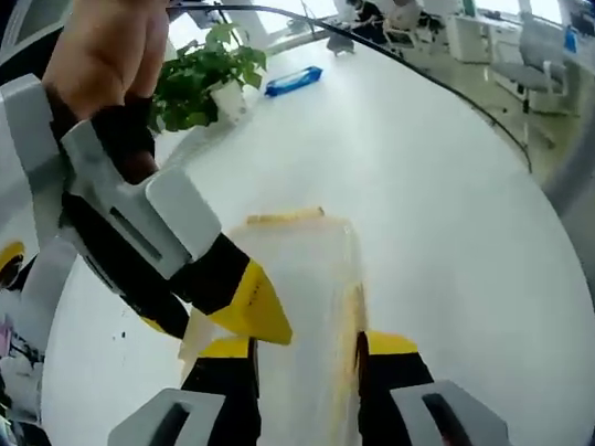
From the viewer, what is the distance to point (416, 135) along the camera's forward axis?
29.3 cm

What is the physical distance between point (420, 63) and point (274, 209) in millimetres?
3336

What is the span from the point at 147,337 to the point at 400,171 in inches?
15.32

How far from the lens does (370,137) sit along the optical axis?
1.066 ft

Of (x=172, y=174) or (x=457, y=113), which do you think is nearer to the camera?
(x=172, y=174)

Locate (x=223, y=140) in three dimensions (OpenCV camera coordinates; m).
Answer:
(-0.181, -0.201, 0.529)

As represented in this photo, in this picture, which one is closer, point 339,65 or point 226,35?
point 226,35

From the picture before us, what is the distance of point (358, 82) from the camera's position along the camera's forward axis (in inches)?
19.35

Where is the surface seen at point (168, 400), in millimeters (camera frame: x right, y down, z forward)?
(-38, 52, 46)

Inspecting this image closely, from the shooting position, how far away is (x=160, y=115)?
0.481 meters

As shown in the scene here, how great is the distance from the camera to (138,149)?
67mm

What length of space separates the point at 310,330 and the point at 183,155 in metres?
0.603

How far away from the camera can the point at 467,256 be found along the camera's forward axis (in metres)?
0.169

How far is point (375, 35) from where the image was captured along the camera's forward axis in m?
1.991

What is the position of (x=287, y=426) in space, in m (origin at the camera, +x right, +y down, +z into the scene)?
(-0.009, 0.162, 0.134)

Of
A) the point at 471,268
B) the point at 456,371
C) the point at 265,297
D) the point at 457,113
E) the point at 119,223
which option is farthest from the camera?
the point at 457,113

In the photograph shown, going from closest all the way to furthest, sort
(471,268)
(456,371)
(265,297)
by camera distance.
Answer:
(265,297)
(456,371)
(471,268)

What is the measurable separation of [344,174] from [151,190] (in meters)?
0.259

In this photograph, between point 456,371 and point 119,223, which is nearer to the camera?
point 119,223

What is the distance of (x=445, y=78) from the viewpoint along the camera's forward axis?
1.860 metres

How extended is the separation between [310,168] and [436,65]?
3242mm

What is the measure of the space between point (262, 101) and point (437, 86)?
487 millimetres

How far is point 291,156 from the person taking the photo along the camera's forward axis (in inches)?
14.35
